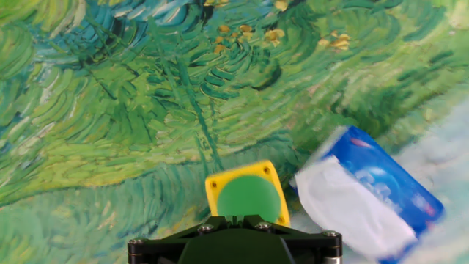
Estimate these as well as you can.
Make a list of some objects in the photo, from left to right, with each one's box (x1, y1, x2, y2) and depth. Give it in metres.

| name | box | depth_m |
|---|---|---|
| yellow and green button | [206, 161, 289, 227] | 0.306 |
| blue tissue pack | [306, 126, 444, 264] | 0.341 |

